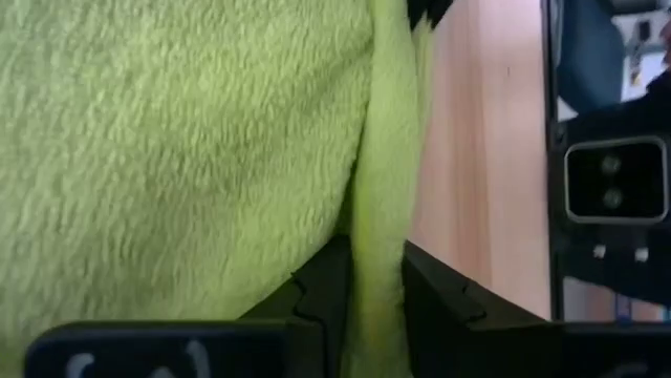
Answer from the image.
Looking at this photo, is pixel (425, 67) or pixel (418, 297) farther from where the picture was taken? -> The more distant is pixel (425, 67).
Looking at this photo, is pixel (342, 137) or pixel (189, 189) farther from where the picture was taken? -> The more distant is pixel (342, 137).
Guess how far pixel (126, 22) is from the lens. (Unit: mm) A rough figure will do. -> The camera is 75 mm from pixel (126, 22).
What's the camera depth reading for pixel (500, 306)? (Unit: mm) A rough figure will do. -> Depth: 63 mm.
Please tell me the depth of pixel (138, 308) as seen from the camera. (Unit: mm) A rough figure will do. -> Depth: 76 mm.
